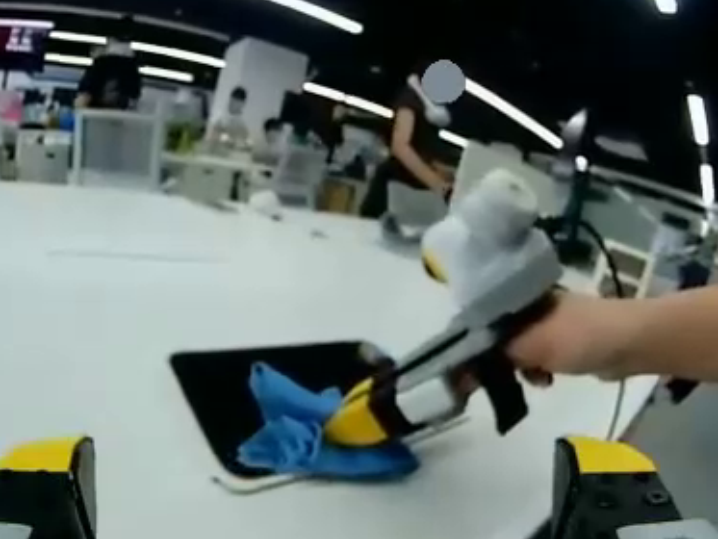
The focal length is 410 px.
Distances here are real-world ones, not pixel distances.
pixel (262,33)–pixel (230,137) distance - 2.2 metres
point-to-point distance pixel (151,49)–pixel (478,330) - 6.1 metres
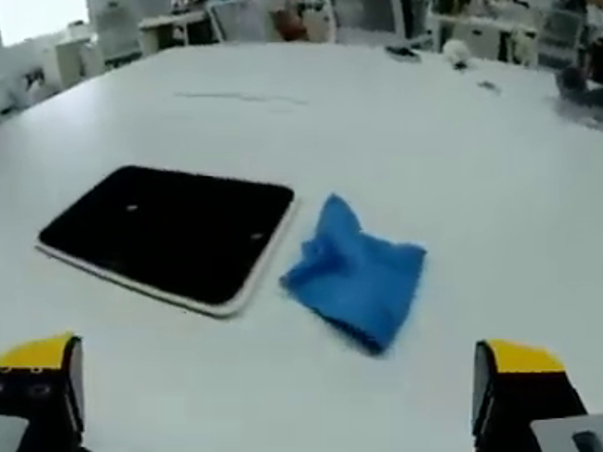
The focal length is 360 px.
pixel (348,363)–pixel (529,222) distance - 0.2 metres
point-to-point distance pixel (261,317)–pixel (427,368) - 0.1 metres
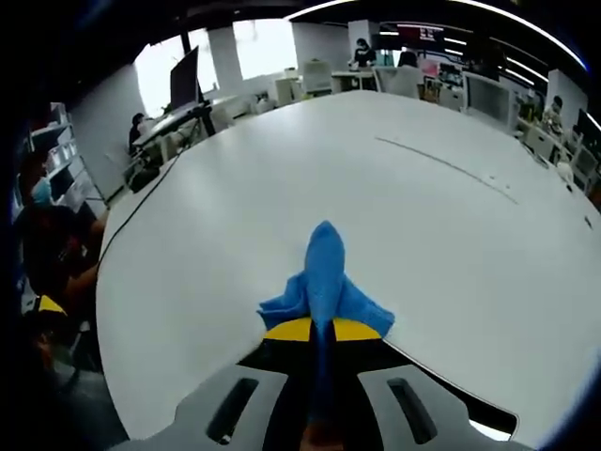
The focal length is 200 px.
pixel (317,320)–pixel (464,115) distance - 0.9 metres
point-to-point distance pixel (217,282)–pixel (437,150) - 0.4 metres
